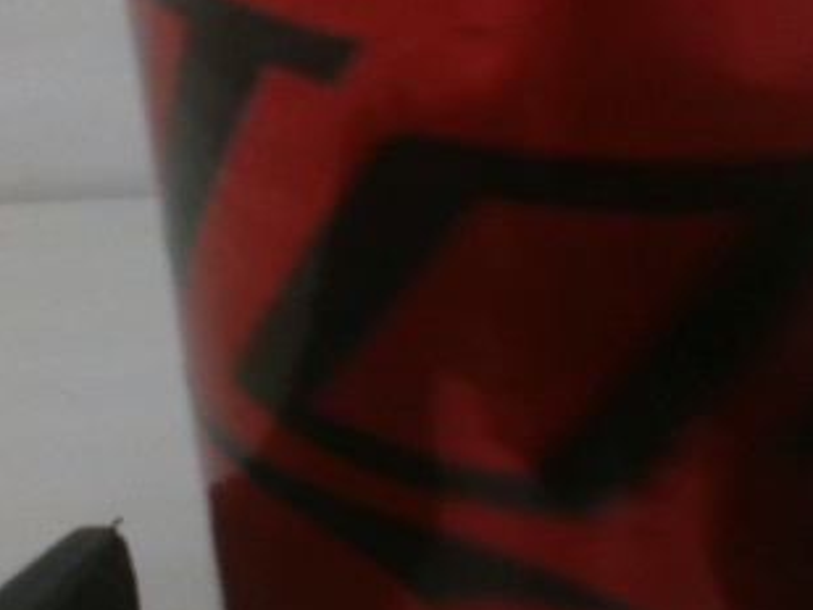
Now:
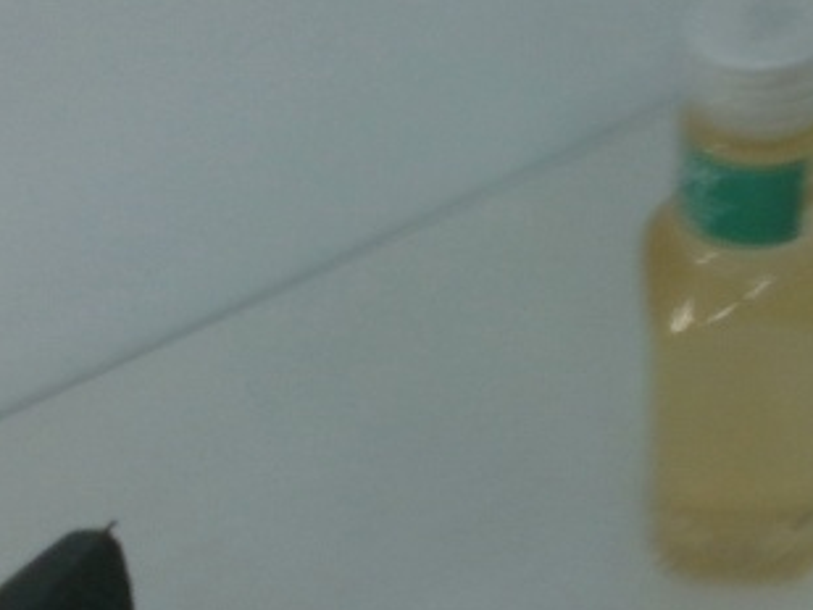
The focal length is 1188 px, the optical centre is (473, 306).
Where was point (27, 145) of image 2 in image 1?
out of view
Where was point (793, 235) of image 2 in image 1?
out of view
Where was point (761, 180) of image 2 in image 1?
out of view
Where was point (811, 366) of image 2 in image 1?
out of view
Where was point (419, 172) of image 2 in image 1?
out of view
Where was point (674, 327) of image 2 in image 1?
out of view
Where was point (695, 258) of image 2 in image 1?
out of view
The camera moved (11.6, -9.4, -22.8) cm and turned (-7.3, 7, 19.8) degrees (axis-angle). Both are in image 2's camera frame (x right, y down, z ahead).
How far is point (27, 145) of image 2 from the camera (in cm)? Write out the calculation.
Same point in image 1: out of view, so can't triangulate
Depth by eye ≈ 45.2 cm
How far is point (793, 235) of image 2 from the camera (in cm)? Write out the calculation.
Same point in image 1: out of view, so can't triangulate
Depth by eye ≈ 31.3 cm
